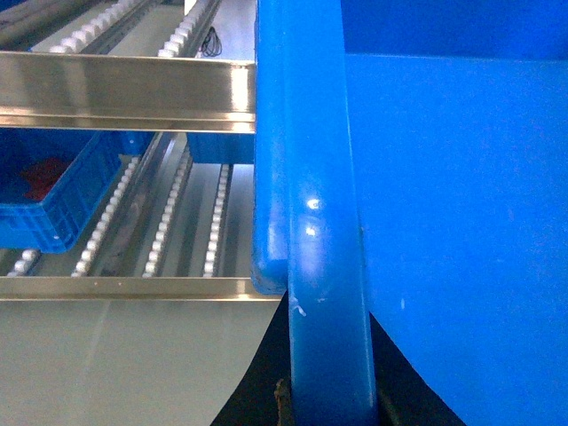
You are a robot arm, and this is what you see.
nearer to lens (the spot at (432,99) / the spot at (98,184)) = spot at (432,99)
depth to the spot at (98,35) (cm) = 67.1
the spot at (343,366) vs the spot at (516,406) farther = spot at (516,406)
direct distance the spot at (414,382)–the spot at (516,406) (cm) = 19.6
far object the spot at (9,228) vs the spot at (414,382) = spot at (9,228)
